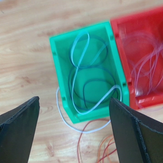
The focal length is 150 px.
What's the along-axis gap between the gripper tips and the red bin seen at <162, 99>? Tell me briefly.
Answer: 7.4 cm forward.
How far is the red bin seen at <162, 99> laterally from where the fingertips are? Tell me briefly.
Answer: From here, 16.7 cm right.
